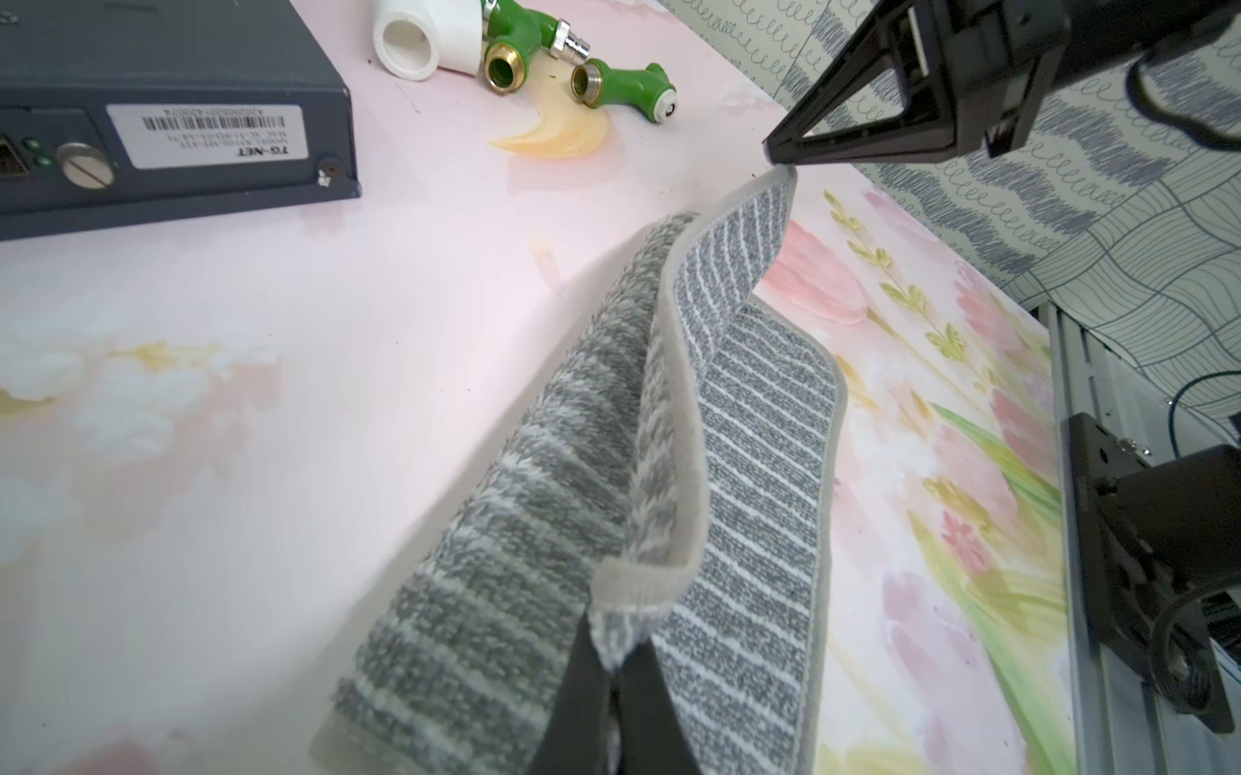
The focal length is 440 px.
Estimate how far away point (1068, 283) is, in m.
0.46
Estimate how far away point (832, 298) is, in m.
0.28
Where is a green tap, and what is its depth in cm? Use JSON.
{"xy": [601, 84], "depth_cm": 28.9}
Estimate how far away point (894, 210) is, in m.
0.43
